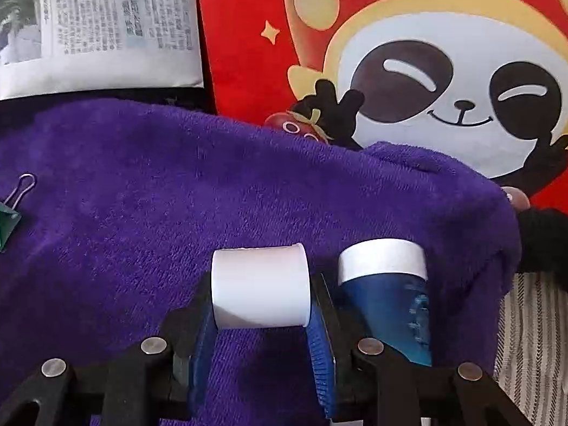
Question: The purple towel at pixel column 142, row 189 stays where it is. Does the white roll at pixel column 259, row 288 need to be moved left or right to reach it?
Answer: Left.

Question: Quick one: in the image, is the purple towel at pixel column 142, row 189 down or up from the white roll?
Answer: Up.

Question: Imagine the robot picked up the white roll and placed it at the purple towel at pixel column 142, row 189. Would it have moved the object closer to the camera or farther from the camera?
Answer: Farther.

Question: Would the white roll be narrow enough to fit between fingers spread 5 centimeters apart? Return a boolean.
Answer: True

